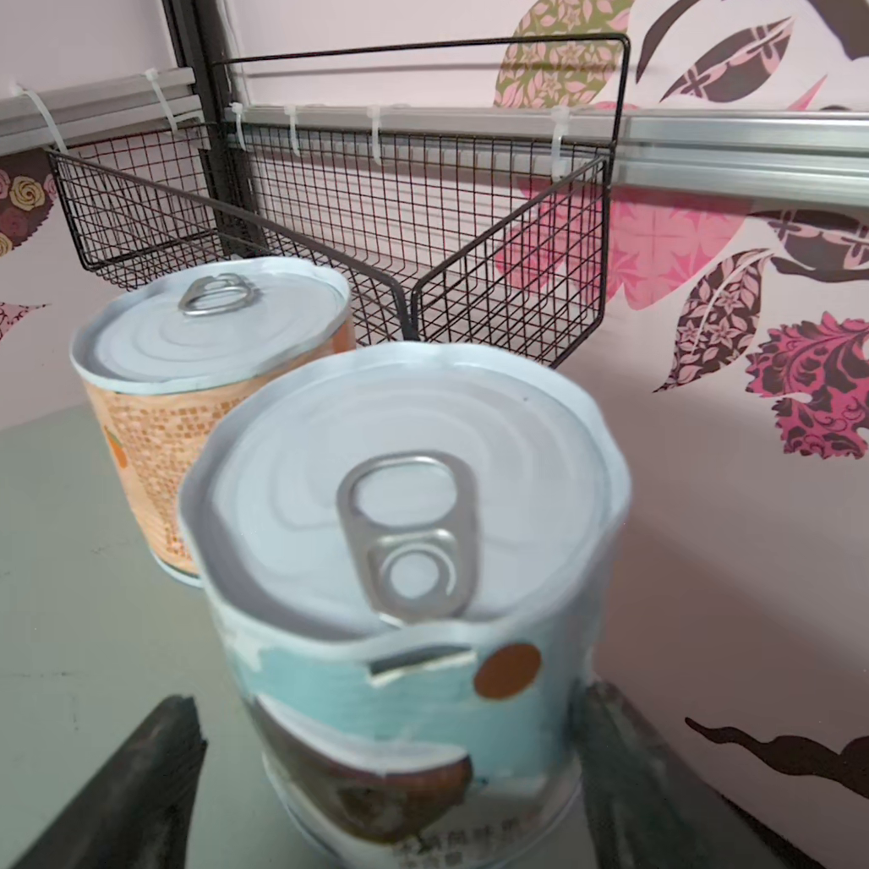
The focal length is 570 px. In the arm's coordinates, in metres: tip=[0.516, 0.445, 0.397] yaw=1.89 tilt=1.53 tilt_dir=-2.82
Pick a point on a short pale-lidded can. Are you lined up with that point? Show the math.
Short pale-lidded can: pixel (407, 494)
Spot straight below the gripper: (380, 717)
Offset right in the image ≈ 0.008 m
Offset up in the image ≈ 0.014 m
Image right, in the arm's axes = (cos(yaw), sin(yaw)) = (cos(1.89), sin(1.89)) = (-0.314, 0.949)
Image up, in the arm's axes = (-sin(yaw), cos(yaw)) = (-0.949, -0.314)
Move = offset right * image right + offset up * image up = 0.008 * (-0.314, 0.949) + 0.014 * (-0.949, -0.314) = (-0.016, 0.003) m
Target = tip + move = (0.516, 0.445) + (-0.016, 0.003) = (0.500, 0.448) m
Length of the move = sqrt((-0.016)^2 + 0.003^2) = 0.016 m
Lined up (within 0.02 m)? 0.016 < 0.02, so yes
